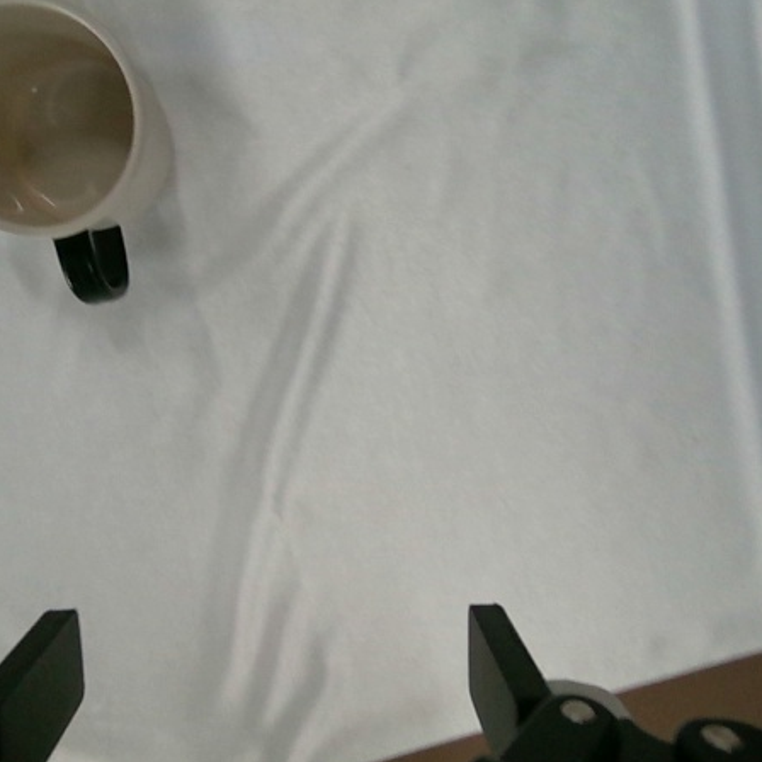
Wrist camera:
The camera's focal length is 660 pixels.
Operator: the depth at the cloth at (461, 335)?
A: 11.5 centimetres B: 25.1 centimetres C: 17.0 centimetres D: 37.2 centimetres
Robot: D
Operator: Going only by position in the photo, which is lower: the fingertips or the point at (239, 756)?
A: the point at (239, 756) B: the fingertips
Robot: A
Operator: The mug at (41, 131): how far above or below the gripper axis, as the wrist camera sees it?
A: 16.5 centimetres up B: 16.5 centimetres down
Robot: A
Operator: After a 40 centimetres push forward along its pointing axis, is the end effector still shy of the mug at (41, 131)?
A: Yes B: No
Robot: B
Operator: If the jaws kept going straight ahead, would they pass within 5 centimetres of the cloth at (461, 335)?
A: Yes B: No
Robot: B
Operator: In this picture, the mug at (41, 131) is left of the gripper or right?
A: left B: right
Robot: A
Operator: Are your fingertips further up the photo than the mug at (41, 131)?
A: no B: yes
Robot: A
